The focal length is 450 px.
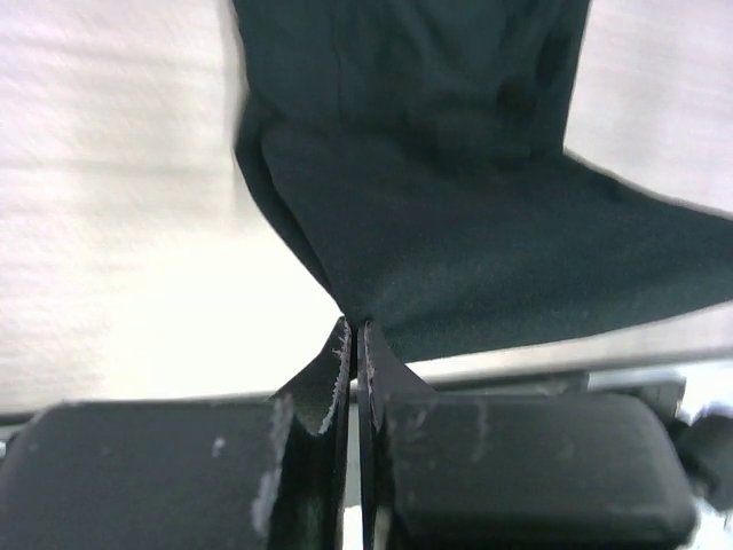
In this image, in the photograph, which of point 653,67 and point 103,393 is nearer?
point 103,393

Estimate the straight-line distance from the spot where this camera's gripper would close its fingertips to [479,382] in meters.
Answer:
0.31

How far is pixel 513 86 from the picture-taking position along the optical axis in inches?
14.25

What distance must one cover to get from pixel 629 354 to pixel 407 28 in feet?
1.38

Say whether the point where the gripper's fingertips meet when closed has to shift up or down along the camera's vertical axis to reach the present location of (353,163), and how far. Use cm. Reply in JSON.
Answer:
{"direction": "up", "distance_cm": 9.7}

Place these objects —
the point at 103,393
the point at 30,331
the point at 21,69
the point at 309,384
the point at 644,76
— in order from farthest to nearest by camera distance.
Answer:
the point at 644,76
the point at 103,393
the point at 30,331
the point at 21,69
the point at 309,384

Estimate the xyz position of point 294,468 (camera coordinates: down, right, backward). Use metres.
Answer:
(0.019, -0.007, -0.044)

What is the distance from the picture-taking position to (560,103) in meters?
0.38

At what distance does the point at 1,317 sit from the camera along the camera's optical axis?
0.28 meters

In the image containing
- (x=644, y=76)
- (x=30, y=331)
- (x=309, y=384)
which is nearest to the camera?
(x=309, y=384)

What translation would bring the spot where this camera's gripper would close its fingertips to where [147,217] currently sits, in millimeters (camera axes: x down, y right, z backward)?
(-58, -141, -144)

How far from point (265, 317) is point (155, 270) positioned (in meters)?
0.08

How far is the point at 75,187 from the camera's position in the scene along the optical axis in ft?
0.90

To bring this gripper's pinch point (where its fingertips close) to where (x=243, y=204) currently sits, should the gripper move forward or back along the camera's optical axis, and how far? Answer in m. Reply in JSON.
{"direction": "forward", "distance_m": 0.164}

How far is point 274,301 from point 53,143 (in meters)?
0.17

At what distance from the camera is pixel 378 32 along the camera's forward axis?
315 millimetres

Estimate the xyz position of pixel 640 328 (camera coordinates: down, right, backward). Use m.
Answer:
(0.057, 0.308, -0.502)

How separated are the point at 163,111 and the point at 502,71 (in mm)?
255

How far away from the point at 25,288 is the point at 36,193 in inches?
2.36

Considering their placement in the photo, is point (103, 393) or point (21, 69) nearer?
point (21, 69)

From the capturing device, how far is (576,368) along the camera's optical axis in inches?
18.79

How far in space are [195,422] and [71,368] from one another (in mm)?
327

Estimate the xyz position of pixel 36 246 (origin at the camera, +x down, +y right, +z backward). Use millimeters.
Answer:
(-19, -205, -274)

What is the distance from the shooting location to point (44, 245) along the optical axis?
0.28 m

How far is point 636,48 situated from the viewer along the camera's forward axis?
408 mm

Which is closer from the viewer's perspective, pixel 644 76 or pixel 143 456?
pixel 143 456

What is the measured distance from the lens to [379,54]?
320mm
